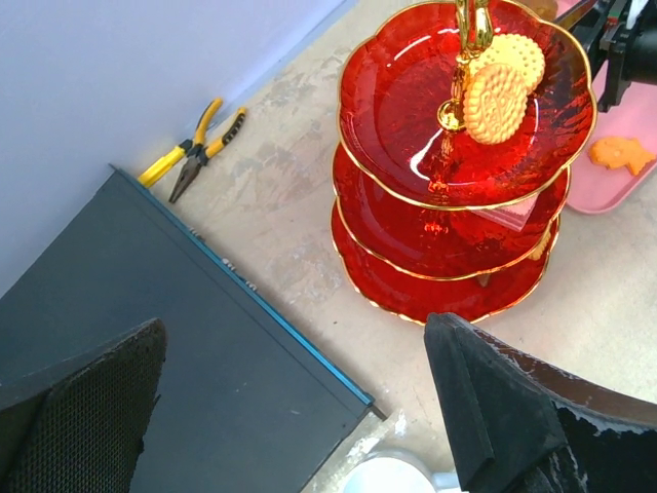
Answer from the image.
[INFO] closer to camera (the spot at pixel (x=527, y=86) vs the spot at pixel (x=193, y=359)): The spot at pixel (x=527, y=86).
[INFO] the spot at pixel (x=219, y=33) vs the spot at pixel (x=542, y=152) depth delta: 28.9 centimeters.
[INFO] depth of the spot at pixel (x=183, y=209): 59.4 centimeters.
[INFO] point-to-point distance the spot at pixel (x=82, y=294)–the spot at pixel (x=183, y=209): 16.3 centimeters.
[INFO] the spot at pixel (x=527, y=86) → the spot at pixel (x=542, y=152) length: 4.6 centimeters.
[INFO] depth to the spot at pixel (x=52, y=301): 54.5 centimeters.
